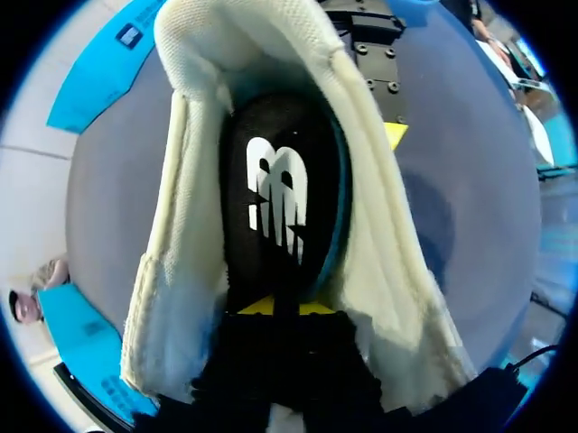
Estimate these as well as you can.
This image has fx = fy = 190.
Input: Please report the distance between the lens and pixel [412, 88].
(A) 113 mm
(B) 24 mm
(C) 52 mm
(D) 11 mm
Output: A
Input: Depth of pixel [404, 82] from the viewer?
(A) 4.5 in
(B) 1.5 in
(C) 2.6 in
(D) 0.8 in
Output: A
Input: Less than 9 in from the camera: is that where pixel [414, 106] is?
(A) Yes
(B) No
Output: A
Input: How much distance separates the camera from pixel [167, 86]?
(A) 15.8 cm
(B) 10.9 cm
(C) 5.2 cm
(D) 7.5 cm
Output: A
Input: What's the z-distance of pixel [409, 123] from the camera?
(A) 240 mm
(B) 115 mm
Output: B
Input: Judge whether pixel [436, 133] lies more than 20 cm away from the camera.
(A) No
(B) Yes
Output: A
